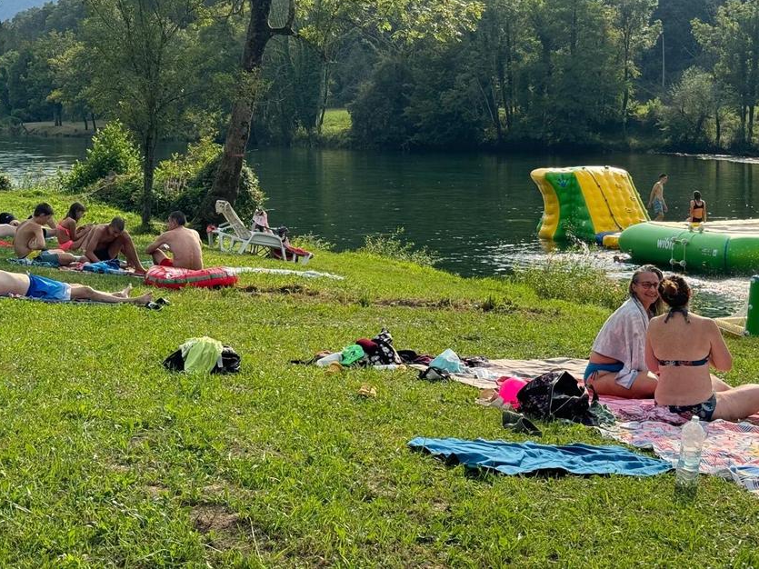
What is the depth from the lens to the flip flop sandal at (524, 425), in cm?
763.7
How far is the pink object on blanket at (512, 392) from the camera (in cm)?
859.4
